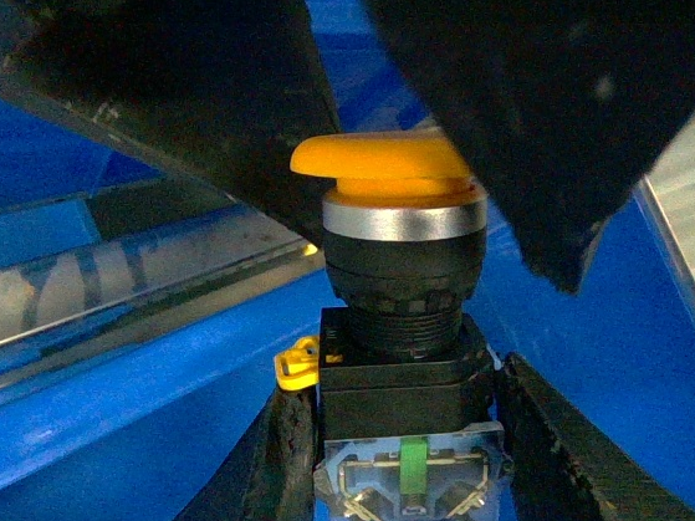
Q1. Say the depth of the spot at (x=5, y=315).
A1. 0.251 m.

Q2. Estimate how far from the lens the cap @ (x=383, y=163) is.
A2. 0.072 m.

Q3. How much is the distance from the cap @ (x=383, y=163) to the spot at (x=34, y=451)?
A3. 0.121 m.

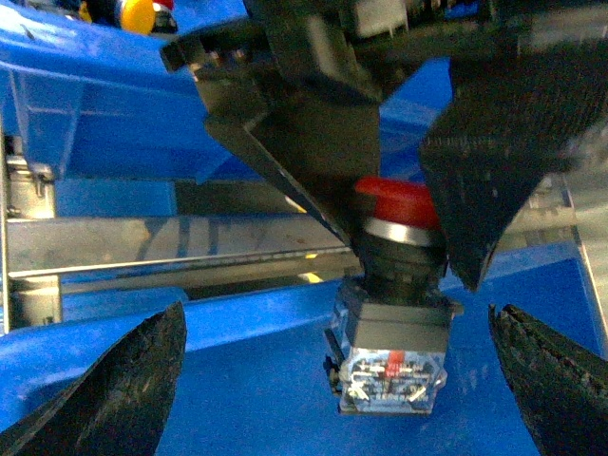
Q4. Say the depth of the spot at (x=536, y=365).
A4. 0.084 m.

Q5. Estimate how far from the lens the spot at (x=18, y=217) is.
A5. 0.270 m.

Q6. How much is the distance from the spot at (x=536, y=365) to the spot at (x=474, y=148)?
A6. 0.051 m.

